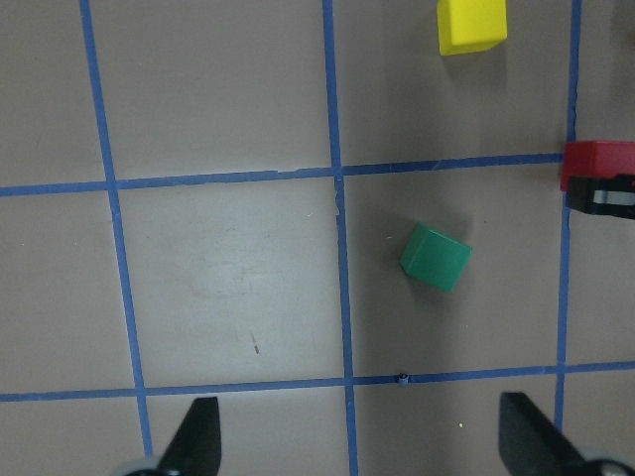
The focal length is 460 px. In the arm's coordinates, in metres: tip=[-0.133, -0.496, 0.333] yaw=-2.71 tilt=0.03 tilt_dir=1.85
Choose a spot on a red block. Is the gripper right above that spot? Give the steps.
Red block: pixel (598, 159)
Where the gripper would land: (335, 248)
Offset right in the picture ≈ 0.244 m
Offset up in the picture ≈ 0.088 m
Picture right, in the arm's axes = (cos(yaw), sin(yaw)) = (cos(-2.71), sin(-2.71)) = (-0.908, -0.418)
Picture up, in the arm's axes = (-sin(yaw), cos(yaw)) = (0.418, -0.908)
Move = offset right × picture right + offset up × picture up = 0.244 × (-0.908, -0.418) + 0.088 × (0.418, -0.908) = (-0.185, -0.182) m
Goal = tip + move = (-0.133, -0.496) + (-0.185, -0.182) = (-0.318, -0.678) m
Distance to move = √((-0.185)² + (-0.182)²) = 0.260 m
Lined up (within 0.02 m)? 0.260 ≥ 0.02, so no
